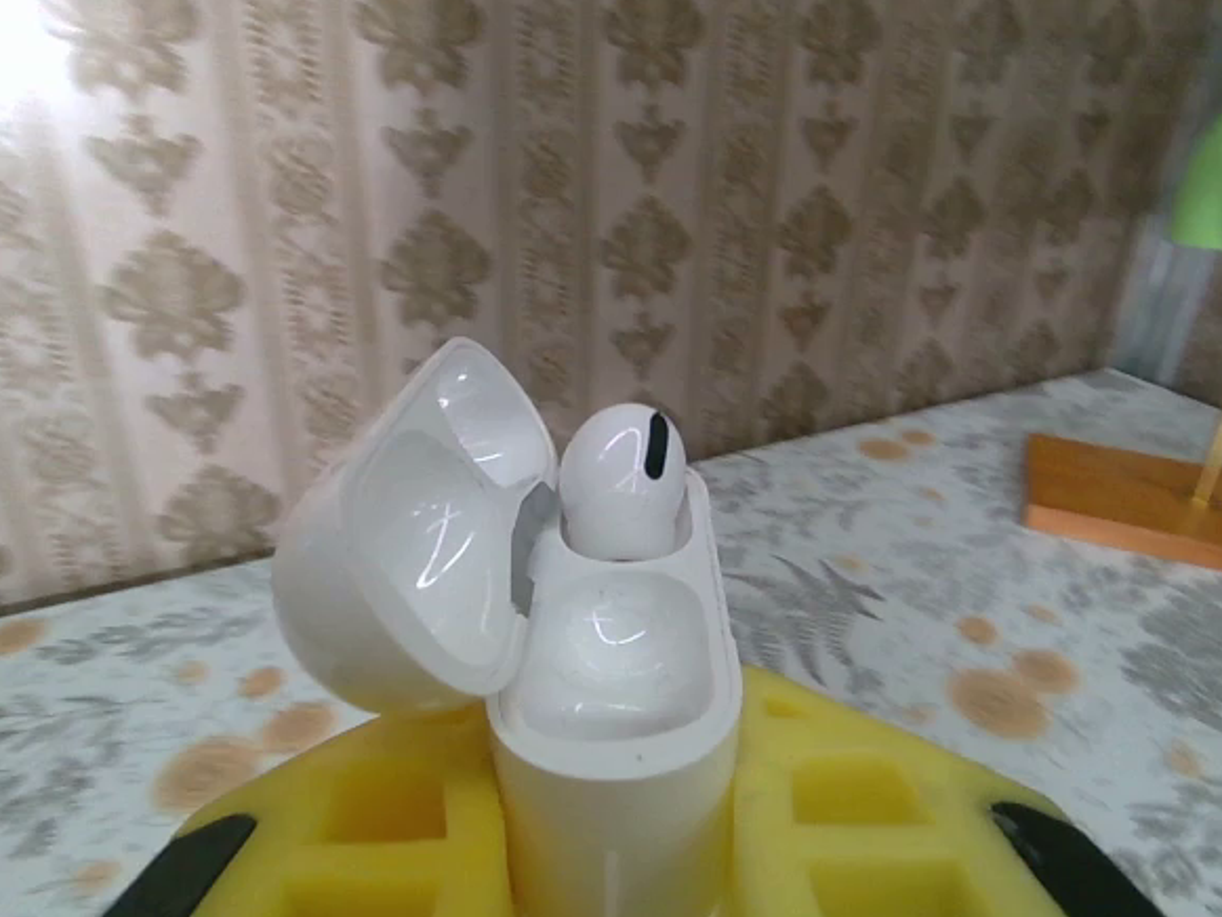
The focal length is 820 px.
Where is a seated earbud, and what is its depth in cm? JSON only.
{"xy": [621, 480], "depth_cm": 9.0}
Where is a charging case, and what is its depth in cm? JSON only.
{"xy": [434, 589], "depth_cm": 6.3}
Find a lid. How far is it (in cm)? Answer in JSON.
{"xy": [392, 564], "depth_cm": 6.1}
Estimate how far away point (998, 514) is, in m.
0.559
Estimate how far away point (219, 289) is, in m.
0.442
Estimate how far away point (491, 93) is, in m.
0.463
